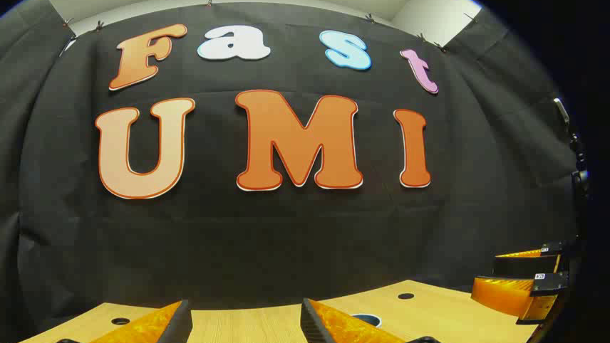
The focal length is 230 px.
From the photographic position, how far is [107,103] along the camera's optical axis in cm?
44.2

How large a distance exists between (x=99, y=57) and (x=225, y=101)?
548 millimetres

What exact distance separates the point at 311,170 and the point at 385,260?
40.7 cm

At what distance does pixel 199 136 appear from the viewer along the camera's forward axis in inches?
19.85

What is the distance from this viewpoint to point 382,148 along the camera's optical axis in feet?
2.171

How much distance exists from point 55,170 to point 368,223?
3.100 ft

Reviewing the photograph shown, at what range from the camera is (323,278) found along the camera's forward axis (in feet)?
1.884

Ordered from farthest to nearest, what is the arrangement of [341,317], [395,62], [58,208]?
[395,62]
[58,208]
[341,317]

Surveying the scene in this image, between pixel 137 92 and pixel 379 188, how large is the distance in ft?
2.471

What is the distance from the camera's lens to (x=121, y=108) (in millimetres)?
452

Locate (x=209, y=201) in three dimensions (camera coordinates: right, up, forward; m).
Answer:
(-0.224, -0.079, 0.500)

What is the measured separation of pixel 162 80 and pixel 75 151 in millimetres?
343

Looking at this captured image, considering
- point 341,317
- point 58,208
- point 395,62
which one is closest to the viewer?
point 341,317

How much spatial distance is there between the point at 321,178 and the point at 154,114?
46.6cm

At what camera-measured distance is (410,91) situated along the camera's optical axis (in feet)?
2.448

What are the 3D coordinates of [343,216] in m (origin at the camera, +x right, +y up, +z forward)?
(0.108, -0.136, 0.611)

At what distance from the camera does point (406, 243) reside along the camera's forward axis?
68.0cm

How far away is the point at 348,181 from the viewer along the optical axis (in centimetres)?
60.6

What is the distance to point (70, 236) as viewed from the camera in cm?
35.1

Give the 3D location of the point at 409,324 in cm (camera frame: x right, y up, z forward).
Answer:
(27.0, -35.9, 36.5)

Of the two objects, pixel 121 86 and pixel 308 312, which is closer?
pixel 308 312

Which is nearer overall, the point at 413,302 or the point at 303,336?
the point at 303,336

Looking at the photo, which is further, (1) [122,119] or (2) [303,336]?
(1) [122,119]
